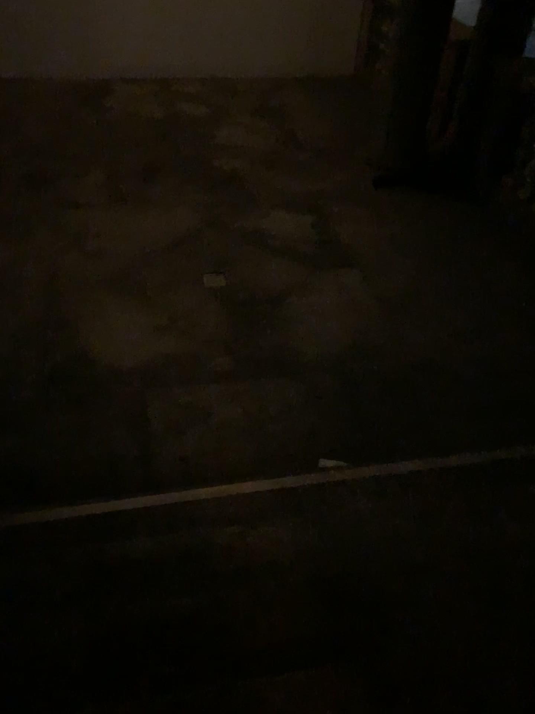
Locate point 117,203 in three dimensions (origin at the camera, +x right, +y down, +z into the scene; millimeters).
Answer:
(-1157, -1128, 4559)

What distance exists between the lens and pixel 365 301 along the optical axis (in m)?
3.74

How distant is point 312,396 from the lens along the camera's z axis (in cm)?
305

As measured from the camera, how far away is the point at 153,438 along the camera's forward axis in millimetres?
2768

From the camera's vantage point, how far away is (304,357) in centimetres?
329

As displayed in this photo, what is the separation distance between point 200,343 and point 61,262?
1.25 metres

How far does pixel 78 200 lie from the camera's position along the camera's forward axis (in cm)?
455

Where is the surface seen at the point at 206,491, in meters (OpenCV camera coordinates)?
(-0.25, 0.59, 2.44)

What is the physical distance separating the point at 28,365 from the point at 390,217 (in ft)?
9.59

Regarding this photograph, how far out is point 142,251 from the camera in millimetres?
4047

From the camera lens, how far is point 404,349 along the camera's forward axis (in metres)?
3.40

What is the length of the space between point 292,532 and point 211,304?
1.84 metres

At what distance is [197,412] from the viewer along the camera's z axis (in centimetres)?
292

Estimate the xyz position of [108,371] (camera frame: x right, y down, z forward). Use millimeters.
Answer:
(-832, 114, 3107)

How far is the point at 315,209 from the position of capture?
4668 millimetres
